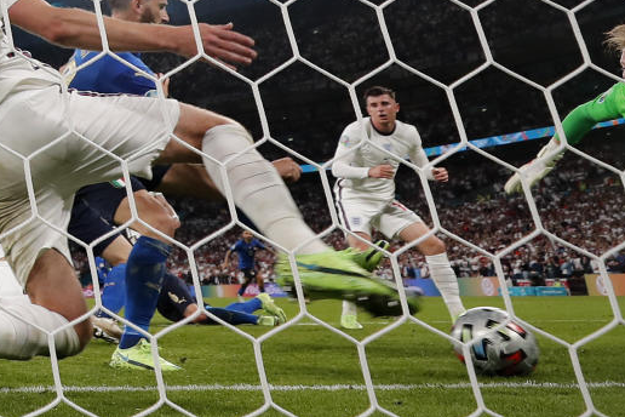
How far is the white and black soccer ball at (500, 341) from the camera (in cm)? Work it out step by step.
Edges: (452, 342), (537, 342)
Real size: about 27.8 cm
Apparent size = 537 - 452 = 85 px
Focal length: about 700 px
Depth = focal length * real size / apparent size = 700 * 27.8 / 85 = 228.9 cm
